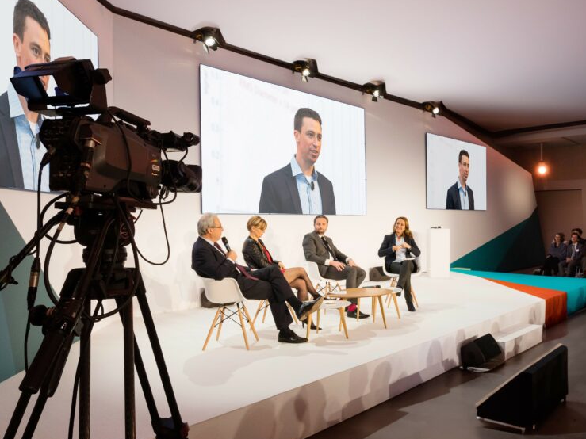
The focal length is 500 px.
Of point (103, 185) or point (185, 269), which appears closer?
point (103, 185)

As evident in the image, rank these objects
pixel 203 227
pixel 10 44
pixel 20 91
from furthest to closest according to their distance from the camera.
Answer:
pixel 203 227
pixel 10 44
pixel 20 91

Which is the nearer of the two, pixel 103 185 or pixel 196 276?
pixel 103 185

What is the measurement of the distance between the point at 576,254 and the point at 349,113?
525 cm

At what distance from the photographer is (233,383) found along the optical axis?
2.80 metres

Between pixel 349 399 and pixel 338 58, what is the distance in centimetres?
460

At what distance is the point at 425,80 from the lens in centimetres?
738

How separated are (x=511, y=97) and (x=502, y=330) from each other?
5.11 meters

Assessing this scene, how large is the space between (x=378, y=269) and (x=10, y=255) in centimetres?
410

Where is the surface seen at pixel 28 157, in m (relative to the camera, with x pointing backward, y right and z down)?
(-3.21, -1.67, -0.39)

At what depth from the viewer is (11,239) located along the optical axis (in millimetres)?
3002

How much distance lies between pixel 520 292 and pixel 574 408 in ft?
10.4

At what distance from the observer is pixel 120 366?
3.12 m

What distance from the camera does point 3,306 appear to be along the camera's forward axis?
114 inches

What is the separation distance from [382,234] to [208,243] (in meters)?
4.74

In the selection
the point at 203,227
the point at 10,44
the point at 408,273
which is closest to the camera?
the point at 10,44

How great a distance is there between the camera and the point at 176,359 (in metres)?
3.28

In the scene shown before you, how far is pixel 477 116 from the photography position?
9.86 meters

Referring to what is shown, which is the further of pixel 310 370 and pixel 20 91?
pixel 310 370

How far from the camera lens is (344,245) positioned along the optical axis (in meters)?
7.18

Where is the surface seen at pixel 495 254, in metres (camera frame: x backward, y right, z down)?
(-10.75, 4.50, 0.78)

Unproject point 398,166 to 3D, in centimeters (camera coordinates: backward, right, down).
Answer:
(-822, 177, -90)

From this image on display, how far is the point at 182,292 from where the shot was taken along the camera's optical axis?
209 inches
